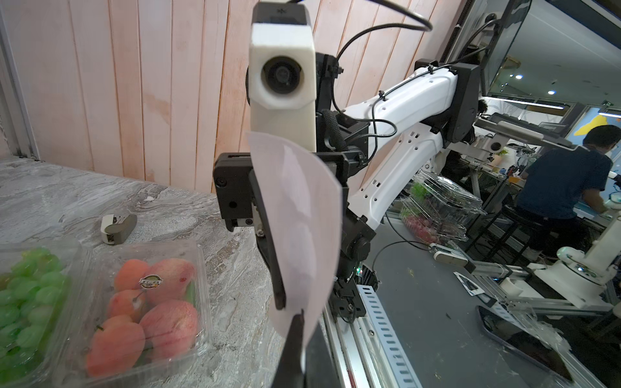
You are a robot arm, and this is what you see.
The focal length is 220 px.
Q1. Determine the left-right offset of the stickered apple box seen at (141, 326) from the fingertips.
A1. Maybe 182 mm to the left.

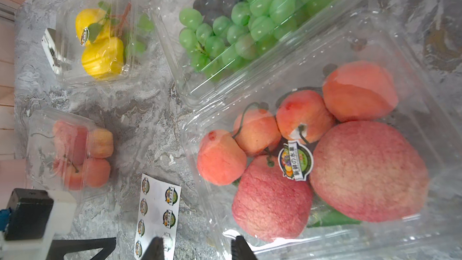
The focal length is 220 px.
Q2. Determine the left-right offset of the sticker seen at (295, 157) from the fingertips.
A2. Maybe 63 mm to the right.

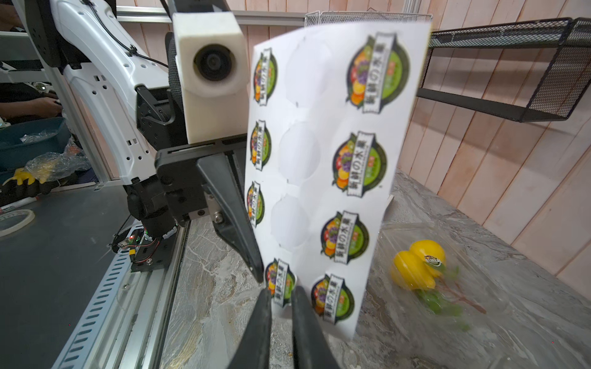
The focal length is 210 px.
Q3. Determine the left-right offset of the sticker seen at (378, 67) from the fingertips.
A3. Maybe 27 mm to the right.

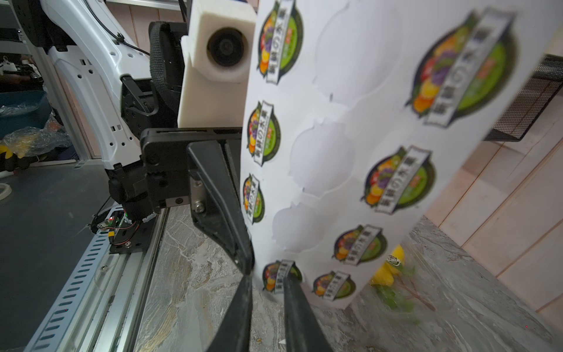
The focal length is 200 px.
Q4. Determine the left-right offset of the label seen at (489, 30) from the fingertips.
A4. Maybe 44 mm to the right.

